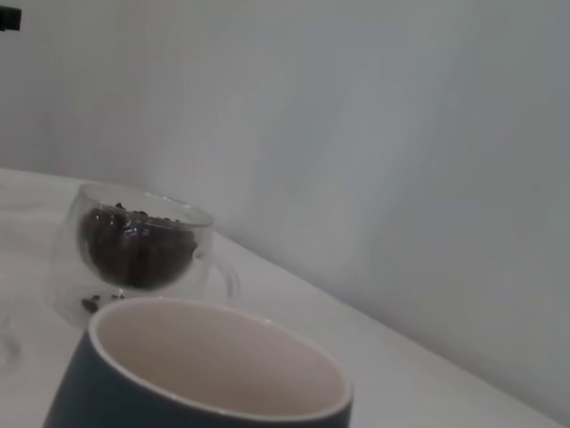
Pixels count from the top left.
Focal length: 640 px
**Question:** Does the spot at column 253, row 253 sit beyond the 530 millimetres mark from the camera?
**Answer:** Yep.

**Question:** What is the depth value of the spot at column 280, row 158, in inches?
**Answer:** Somewhere near 26.6 inches.

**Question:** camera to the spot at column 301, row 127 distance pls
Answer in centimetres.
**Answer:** 65.6 centimetres.

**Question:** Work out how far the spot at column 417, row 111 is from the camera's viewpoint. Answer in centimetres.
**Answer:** Estimated at 56.6 centimetres.

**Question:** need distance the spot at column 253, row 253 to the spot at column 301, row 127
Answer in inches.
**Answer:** Approximately 5.6 inches.

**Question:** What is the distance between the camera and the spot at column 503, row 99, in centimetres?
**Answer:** Approximately 51.4 centimetres.

